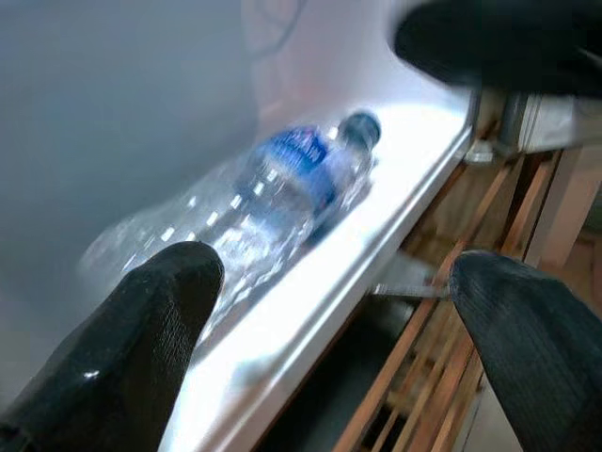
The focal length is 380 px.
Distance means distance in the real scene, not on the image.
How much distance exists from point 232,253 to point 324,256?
0.058m

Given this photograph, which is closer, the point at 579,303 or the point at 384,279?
the point at 579,303

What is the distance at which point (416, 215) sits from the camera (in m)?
0.291

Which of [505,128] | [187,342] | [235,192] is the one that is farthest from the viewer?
[505,128]

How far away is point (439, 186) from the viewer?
0.320 meters

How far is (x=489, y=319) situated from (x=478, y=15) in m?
0.077

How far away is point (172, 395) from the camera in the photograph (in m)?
0.078

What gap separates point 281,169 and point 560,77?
0.140 meters

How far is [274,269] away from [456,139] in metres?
0.229

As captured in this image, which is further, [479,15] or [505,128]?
[505,128]

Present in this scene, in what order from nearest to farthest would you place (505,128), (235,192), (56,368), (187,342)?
(56,368) < (187,342) < (235,192) < (505,128)

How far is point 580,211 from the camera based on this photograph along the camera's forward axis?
91.5cm

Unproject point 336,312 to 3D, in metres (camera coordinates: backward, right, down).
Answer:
(-0.228, 0.019, 0.050)

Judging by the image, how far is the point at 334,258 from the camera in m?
0.237

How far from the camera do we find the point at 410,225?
28.8 centimetres

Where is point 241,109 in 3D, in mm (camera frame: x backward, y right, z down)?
(-382, -63, -118)

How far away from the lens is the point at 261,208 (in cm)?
22.1

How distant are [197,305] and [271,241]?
130 millimetres

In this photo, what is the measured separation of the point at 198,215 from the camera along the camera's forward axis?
0.260m

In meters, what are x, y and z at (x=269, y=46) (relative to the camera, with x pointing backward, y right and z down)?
(-0.391, -0.036, -0.187)

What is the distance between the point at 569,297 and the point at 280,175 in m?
0.162

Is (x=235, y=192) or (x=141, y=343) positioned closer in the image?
(x=141, y=343)

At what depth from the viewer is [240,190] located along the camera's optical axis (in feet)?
0.753
